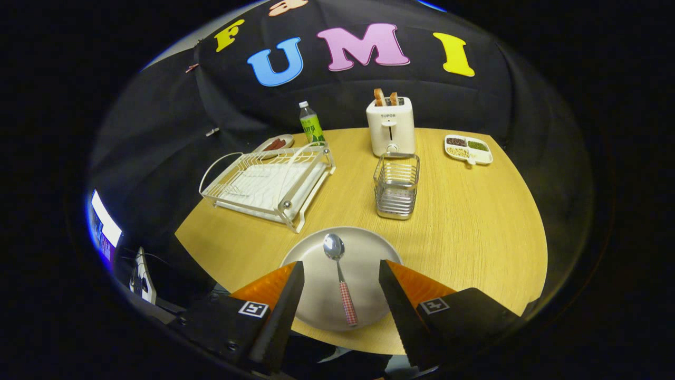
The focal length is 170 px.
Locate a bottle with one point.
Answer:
(311, 124)

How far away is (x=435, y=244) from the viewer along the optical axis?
9.98 inches

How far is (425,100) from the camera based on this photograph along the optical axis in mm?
576

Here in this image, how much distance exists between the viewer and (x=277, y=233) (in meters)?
0.365

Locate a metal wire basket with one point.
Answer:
[396, 184]

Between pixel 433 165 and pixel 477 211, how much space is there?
191mm

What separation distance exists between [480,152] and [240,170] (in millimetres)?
871

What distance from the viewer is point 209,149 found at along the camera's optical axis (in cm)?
86.2

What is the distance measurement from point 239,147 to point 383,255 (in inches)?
47.55

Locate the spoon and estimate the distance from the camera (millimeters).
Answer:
(340, 277), 258 millimeters

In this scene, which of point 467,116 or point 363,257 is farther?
point 467,116

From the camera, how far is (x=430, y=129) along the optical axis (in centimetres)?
55.6

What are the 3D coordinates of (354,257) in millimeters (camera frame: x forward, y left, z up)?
(277, -21, -118)

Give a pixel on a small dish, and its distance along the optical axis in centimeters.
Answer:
[276, 143], 73.7 centimeters

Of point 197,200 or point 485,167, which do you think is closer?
point 485,167

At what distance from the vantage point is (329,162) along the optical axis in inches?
18.92

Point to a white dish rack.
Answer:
[269,184]

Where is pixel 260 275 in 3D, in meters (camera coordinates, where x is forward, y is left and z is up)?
(0.288, 0.165, -0.182)

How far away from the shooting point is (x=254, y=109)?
0.799 metres

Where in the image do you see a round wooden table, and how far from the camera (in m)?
(474, 232), 0.242 m

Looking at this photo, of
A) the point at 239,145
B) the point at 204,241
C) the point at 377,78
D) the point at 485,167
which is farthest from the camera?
the point at 239,145

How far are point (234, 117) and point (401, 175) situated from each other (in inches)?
43.19

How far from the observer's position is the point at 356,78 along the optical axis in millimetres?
573
